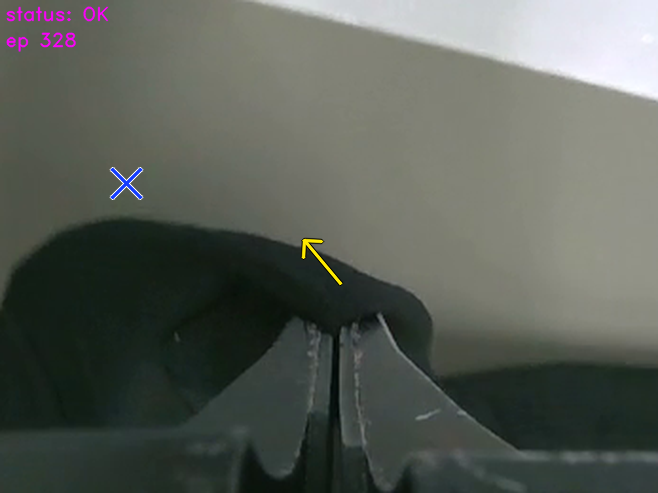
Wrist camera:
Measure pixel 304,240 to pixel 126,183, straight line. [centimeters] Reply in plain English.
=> They're about 9 centimeters apart.
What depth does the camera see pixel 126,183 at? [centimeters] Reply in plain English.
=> Pixel 126,183 sits about 33 centimeters away.
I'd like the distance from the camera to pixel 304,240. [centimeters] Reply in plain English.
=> Close to 35 centimeters.
